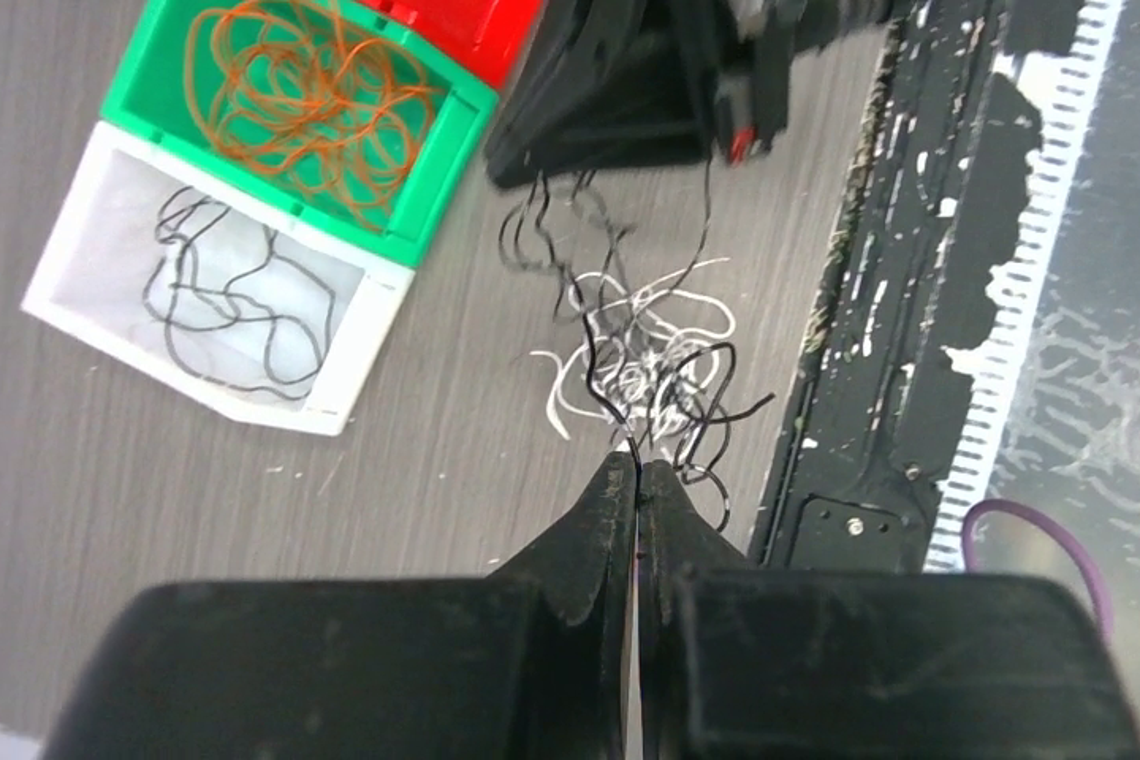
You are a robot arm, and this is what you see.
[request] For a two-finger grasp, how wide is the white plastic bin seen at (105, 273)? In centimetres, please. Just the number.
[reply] 11.8
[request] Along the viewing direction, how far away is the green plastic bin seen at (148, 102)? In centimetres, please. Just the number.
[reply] 38.5
